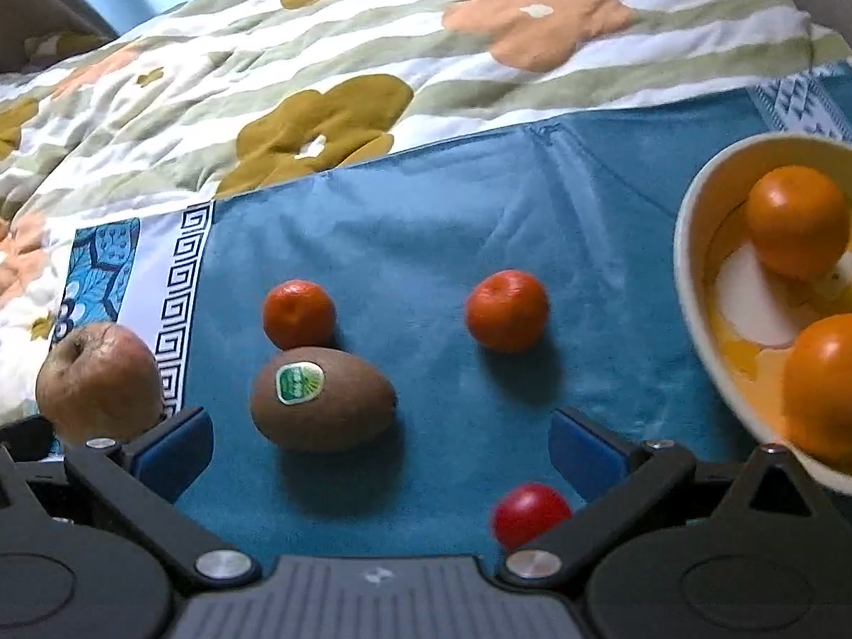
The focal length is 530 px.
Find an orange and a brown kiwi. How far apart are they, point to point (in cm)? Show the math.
Orange: pixel (795, 210), depth ≈ 18.4 cm
Brown kiwi: pixel (316, 399), depth ≈ 21.7 cm
Offset across the image ≈ 23.3 cm
Depth offset = 21.7 − 18.4 = 3.3 cm
Distance = √(offset across the image² + depth offset²) = √(23.3² + 3.3²) = 23.5 cm
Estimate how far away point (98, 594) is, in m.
0.046
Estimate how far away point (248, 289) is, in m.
0.308
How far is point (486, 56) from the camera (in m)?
0.673
